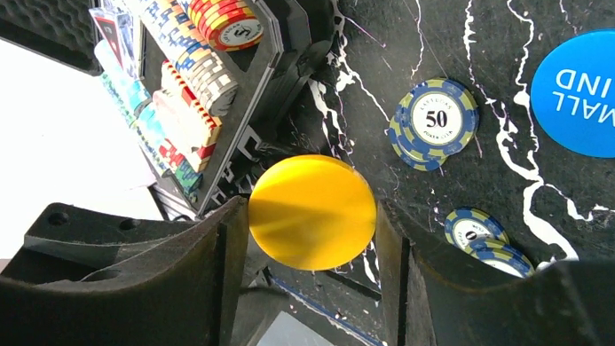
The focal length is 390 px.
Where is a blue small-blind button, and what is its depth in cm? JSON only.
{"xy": [610, 88], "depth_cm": 14.0}
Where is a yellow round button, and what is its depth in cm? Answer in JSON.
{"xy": [311, 206], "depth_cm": 14.5}
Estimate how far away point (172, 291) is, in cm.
6.8
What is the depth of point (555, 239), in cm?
19.1
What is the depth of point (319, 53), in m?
0.23
